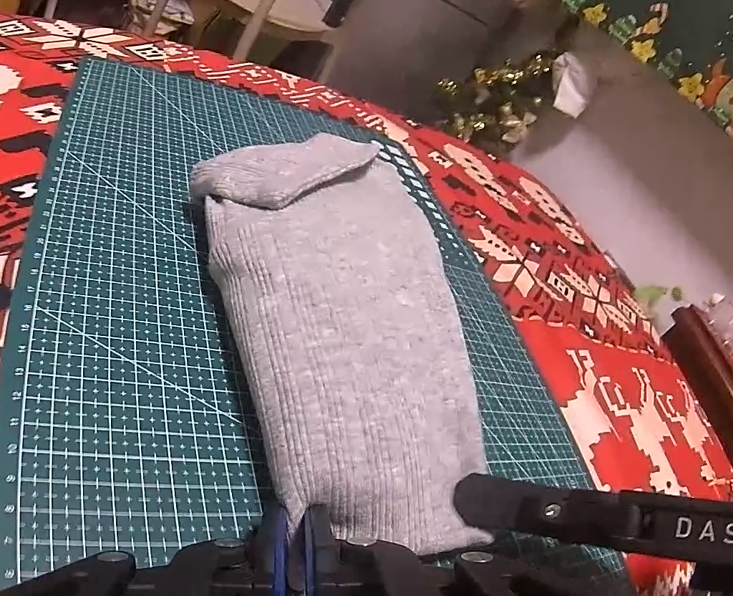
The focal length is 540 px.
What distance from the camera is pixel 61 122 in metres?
0.267

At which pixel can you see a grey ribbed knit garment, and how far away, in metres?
[341, 324], 0.199 metres

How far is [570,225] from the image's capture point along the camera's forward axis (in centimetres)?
65.4

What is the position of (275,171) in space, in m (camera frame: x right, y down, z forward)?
(-0.041, -0.061, 0.246)

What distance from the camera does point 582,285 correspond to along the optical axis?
1.679 ft

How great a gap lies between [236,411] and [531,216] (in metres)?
0.474

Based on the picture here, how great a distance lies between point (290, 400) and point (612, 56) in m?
1.568

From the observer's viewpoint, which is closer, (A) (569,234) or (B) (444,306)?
(B) (444,306)

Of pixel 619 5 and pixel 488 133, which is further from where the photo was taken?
pixel 488 133

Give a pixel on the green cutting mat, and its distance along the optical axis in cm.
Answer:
(128, 339), 18.6 cm

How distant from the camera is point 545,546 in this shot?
22.5cm

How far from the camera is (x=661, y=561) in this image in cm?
26.7

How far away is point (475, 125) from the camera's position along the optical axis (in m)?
1.633

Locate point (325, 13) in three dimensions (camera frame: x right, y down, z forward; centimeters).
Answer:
(-10.2, -94.0, 156.9)

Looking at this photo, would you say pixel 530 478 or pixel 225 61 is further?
pixel 225 61

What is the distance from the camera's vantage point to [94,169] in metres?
0.250

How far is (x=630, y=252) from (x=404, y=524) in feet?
4.596

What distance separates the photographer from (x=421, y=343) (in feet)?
0.695

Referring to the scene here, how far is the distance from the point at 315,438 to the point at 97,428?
2.84 inches
